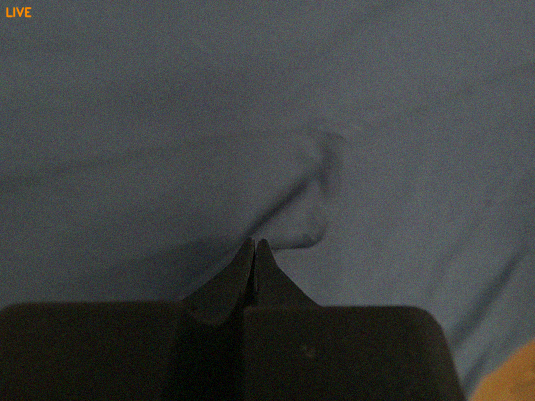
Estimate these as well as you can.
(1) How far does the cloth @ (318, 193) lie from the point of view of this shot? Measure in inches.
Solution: Approximately 7.7 inches.
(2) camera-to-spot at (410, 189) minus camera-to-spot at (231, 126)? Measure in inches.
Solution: Approximately 2.3 inches.
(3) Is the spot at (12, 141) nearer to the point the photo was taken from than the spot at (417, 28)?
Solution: Yes.
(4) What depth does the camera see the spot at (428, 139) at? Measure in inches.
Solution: Approximately 8.9 inches.
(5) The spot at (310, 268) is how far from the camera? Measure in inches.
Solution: Approximately 7.8 inches.
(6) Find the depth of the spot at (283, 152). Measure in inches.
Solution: Approximately 7.2 inches.
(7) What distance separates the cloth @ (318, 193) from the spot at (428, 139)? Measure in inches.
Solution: Approximately 3.8 inches.
